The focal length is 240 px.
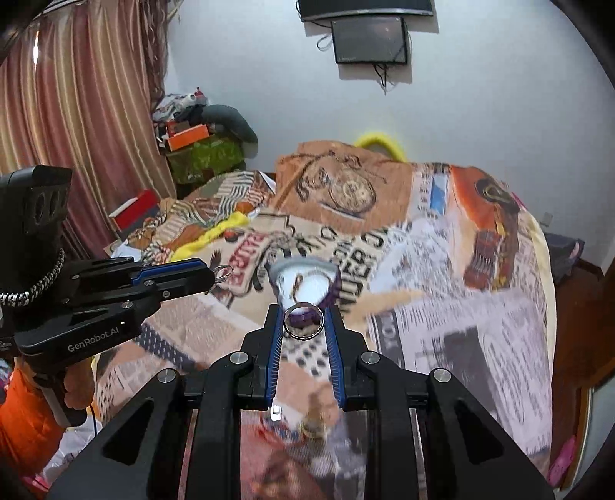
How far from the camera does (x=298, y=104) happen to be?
50.81 inches

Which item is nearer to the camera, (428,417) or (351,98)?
(428,417)

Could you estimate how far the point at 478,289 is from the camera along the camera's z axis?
28.3 centimetres

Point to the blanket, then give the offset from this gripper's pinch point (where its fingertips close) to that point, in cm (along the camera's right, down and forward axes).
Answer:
(441,276), offset (21.1, -0.4, 18.0)

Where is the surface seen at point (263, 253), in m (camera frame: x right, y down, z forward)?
(-0.062, -0.002, 0.401)

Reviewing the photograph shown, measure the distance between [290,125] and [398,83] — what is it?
0.763m

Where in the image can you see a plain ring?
(302, 323)

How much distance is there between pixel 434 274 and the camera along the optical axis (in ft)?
1.019

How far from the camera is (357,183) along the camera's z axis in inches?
23.81

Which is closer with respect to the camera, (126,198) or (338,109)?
(338,109)

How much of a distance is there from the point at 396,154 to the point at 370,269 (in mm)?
1133

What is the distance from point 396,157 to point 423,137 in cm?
20.7

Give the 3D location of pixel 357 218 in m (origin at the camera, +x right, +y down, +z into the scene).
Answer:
(0.140, -0.087, 0.562)

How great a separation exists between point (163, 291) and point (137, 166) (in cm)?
183.4

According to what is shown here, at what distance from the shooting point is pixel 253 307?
1.106 ft

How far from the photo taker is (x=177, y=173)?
1565 millimetres

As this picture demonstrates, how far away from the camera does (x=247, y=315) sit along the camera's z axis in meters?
0.327

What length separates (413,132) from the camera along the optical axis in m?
1.088

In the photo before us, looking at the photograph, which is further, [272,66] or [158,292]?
[272,66]
